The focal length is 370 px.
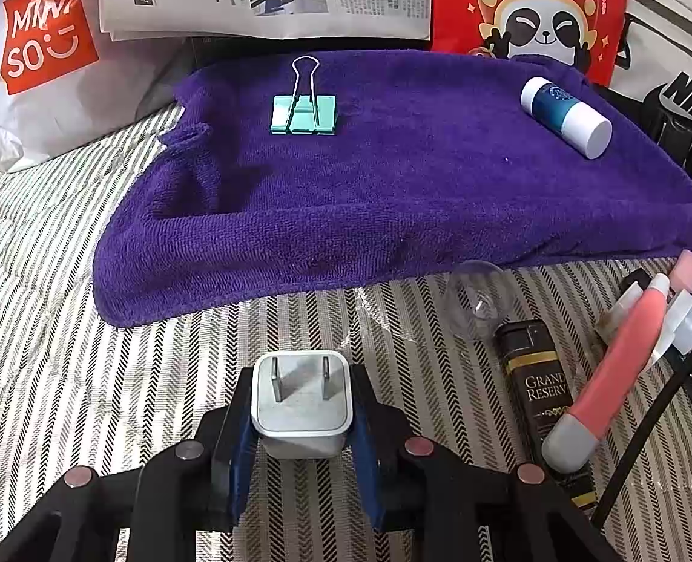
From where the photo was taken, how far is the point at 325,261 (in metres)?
0.14

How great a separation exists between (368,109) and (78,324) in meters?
0.23

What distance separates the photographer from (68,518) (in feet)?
0.14

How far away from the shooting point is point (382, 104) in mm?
258

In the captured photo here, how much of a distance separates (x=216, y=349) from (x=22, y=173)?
29.6 cm

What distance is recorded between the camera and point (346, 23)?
9.65 inches

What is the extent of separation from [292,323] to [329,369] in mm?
46

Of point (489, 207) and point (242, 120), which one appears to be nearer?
point (489, 207)

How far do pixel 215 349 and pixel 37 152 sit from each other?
0.910 ft

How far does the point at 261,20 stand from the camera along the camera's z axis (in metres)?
0.22

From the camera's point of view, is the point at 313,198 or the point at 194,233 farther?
the point at 313,198

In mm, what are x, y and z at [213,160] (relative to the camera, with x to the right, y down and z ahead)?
(-61, -57, 159)

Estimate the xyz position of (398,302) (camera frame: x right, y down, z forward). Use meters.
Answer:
(0.021, 0.009, 0.149)

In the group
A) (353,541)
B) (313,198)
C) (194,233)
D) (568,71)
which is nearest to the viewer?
(353,541)

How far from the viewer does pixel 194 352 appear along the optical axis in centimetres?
13.4

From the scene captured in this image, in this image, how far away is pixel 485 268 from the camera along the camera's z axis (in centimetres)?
15.0

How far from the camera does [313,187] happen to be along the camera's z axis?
0.19 metres

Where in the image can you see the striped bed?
[24,348]
